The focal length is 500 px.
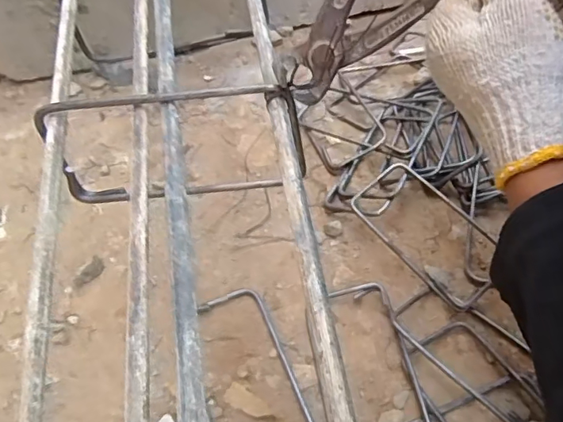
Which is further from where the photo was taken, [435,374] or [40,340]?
[435,374]

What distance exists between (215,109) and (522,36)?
43.5cm

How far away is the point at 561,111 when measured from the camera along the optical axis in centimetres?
21.9

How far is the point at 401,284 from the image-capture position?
0.430 meters

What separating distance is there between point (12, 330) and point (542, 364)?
0.414 m

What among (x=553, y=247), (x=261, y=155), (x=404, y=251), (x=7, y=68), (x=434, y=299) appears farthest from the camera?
(x=7, y=68)

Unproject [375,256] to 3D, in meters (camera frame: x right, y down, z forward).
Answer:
(0.089, 0.042, 0.453)

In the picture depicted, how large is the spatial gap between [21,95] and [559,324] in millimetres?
664

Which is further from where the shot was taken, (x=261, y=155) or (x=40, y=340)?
(x=261, y=155)

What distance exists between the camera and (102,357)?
42.2cm

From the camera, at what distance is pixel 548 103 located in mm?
220

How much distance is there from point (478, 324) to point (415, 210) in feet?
0.441

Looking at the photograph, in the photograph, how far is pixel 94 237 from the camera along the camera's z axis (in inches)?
19.87

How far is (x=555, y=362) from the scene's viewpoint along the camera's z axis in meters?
0.208

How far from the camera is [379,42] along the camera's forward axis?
28.1 centimetres

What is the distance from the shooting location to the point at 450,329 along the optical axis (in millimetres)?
387

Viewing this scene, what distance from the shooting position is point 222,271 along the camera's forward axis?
18.16 inches

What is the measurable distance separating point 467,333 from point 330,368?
0.251 metres

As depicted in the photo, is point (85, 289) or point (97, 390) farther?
point (85, 289)

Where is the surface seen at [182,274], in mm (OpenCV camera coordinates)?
(-40, 28, 227)

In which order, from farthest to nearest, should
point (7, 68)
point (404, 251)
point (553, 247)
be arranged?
point (7, 68)
point (404, 251)
point (553, 247)

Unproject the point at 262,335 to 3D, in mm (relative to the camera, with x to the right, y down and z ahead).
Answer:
(-12, 103, 415)

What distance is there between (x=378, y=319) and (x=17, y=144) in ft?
1.423
